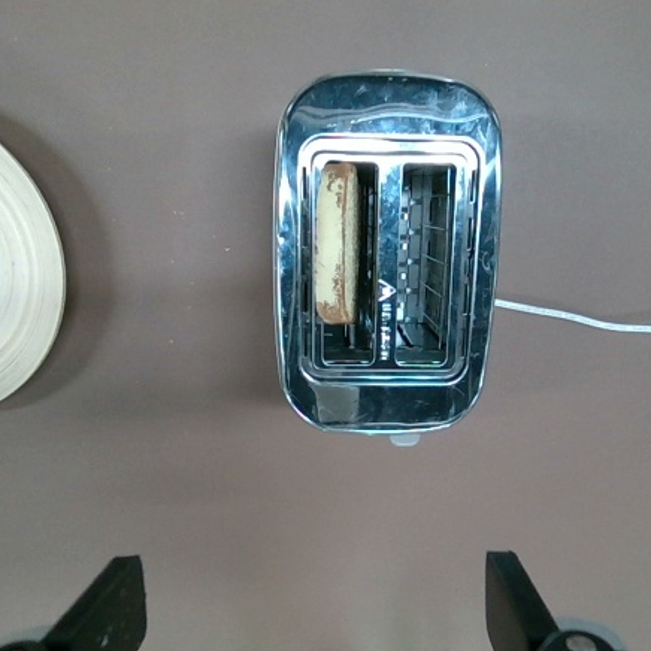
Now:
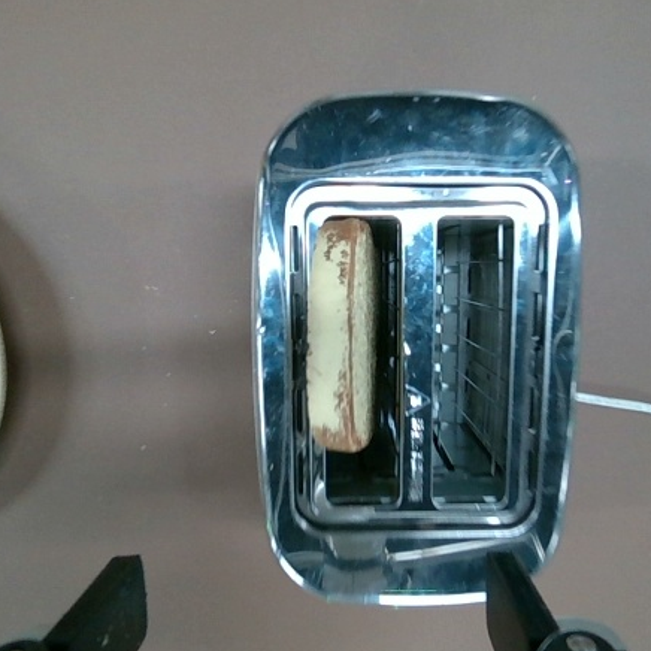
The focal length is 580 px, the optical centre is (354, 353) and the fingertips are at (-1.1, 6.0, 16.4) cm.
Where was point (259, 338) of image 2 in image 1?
[278, 245]
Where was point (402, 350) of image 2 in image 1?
[377, 258]
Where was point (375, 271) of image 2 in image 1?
[359, 201]
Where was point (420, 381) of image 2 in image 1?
[389, 277]
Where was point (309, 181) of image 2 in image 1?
[315, 135]
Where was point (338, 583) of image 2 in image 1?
[330, 418]
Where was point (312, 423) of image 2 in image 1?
[317, 299]
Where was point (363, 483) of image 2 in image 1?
[348, 352]
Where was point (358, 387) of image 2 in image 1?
[347, 278]
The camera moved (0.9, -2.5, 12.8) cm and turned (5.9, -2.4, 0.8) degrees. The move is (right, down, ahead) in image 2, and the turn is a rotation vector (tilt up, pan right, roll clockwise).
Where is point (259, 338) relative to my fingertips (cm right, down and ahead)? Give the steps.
Same point in image 1: (278, 245)
Lens distortion: small
With the camera's turn undone = (278, 245) rotated by (-5.9, 2.4, -0.8) degrees = (302, 307)
Shift in x = 302 - 259 = 43 px
Pixels from centre = 302 - 354 = -52 px
Depth = (focal length * move right - pixels from centre * move ahead) / shift = (580 * 0.9 - (-52) * 12.8) / 43 = (522 - (-665.6)) / 43 = 1187.6 / 43 = 27.6 cm
Right of the camera = (x - centre x) * depth / focal length = (259 - 354) * 27.6 / 580 = -4.5 cm
Down from the camera = (y - centre y) * depth / focal length = (338 - 353) * 27.6 / 580 = -0.7 cm
Offset = (right, down, depth) - fingertips = (-4.5, -0.7, 27.6) - (-1.1, 6.0, 16.4) = (-3.4, -6.7, 11.2) cm
Is that point where the fingertips would close? no
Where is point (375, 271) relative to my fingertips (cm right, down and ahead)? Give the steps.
Same point in image 1: (359, 201)
Lens distortion: small
With the camera's turn undone = (359, 201) rotated by (-5.9, 2.4, -0.8) degrees = (381, 263)
Shift in y = 263 - 271 = -8 px, too small to triangulate
Depth by eye: about 28.2 cm
Right of the camera = (x - centre x) * depth / focal length = (375 - 354) * 28.2 / 580 = 1.0 cm
Down from the camera = (y - centre y) * depth / focal length = (271 - 353) * 28.2 / 580 = -4.0 cm
Offset = (right, down, depth) - fingertips = (1.0, -4.0, 28.2) - (-1.1, 6.0, 16.4) = (2.1, -10.0, 11.8) cm
Is that point where the fingertips would close? no
